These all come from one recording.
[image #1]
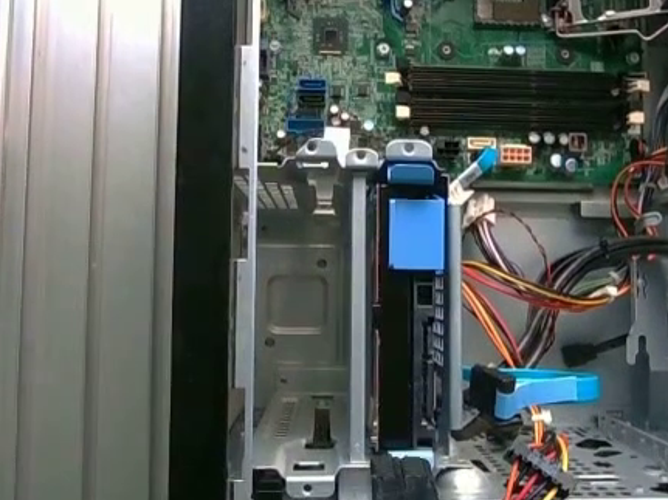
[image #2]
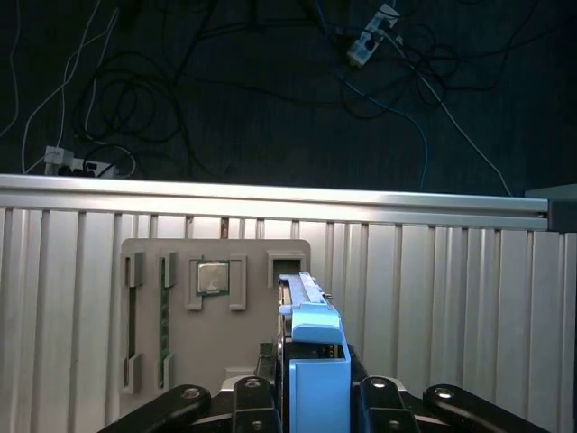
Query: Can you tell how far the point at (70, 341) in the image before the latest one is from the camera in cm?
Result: 37.9 cm.
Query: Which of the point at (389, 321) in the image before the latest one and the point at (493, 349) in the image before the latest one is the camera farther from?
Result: The point at (493, 349) in the image before the latest one.
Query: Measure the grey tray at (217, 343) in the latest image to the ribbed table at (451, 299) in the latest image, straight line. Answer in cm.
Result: 27.1 cm.
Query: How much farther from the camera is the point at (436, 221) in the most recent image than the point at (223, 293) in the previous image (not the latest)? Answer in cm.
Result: 20.6 cm.
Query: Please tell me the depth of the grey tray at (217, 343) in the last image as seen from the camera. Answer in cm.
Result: 39.0 cm.
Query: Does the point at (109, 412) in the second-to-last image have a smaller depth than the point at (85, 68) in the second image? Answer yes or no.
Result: Yes.
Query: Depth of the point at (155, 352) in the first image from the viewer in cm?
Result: 38.0 cm.
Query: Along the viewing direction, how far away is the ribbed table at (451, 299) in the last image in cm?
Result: 41.3 cm.
